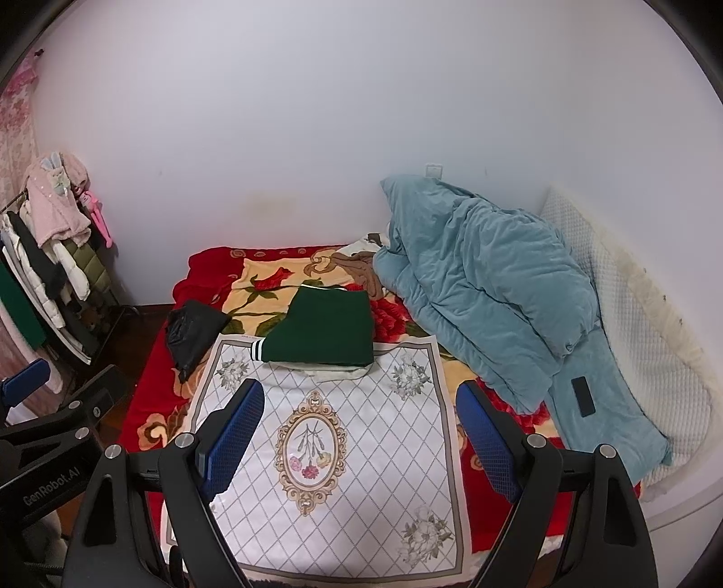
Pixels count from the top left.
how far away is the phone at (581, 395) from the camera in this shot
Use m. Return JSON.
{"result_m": 0.841}
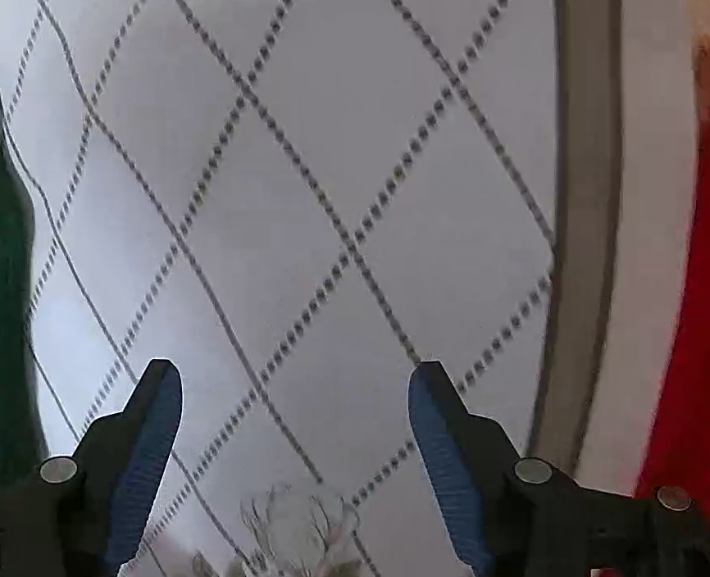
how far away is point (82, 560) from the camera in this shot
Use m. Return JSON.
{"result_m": 0.056}
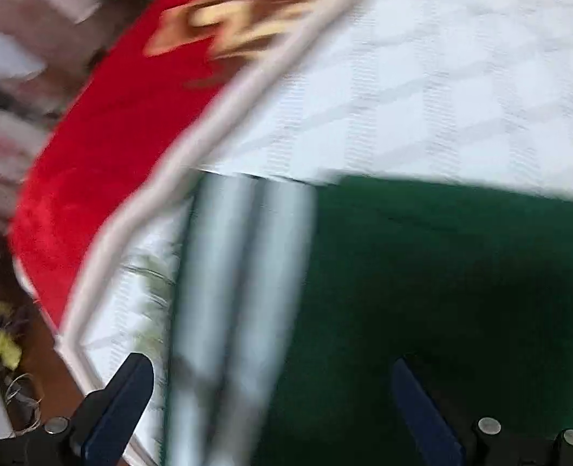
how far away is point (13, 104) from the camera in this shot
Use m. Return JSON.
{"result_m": 1.068}
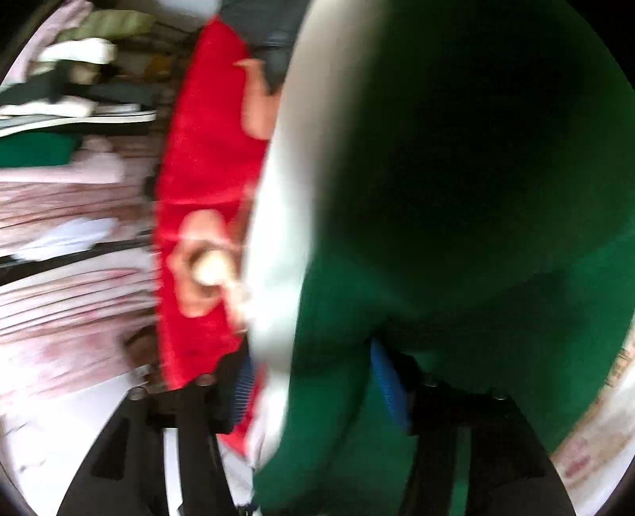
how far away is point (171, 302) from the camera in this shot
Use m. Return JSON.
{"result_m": 0.395}
